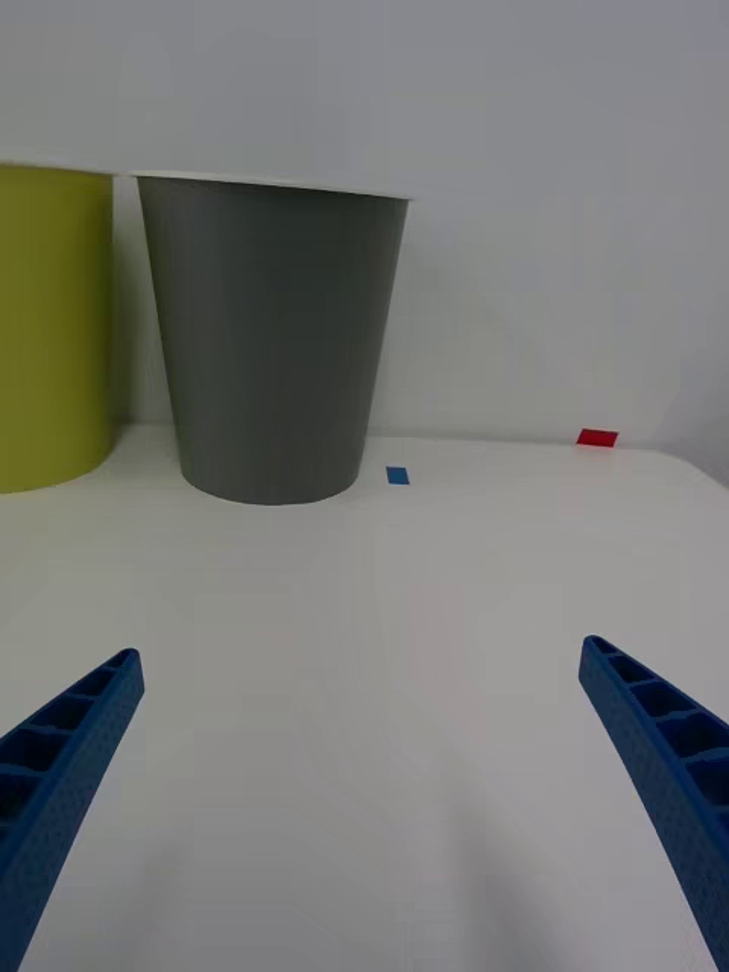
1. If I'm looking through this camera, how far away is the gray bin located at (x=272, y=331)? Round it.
40 centimeters.
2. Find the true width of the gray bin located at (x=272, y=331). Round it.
16 centimeters.
